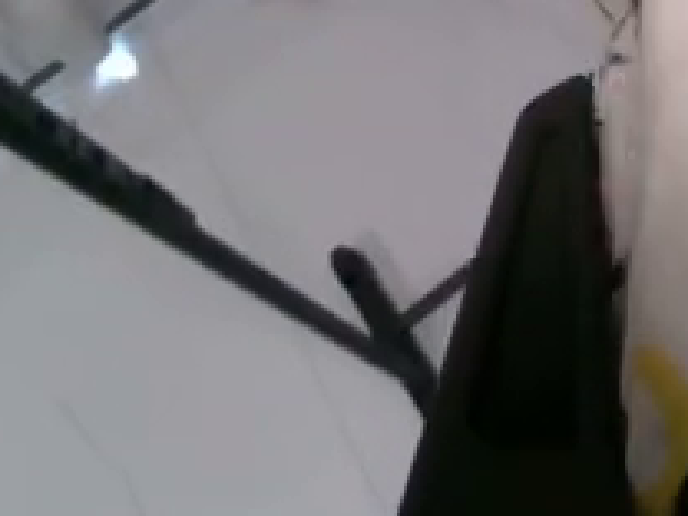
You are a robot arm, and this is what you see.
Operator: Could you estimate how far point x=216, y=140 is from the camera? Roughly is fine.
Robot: approx. 151 centimetres
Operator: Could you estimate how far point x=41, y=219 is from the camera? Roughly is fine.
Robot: approx. 159 centimetres
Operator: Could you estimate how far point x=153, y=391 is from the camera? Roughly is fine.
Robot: approx. 139 centimetres
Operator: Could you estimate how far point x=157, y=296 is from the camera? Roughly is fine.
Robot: approx. 145 centimetres
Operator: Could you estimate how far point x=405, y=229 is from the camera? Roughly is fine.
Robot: approx. 131 centimetres
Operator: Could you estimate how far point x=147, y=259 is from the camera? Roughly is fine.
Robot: approx. 148 centimetres
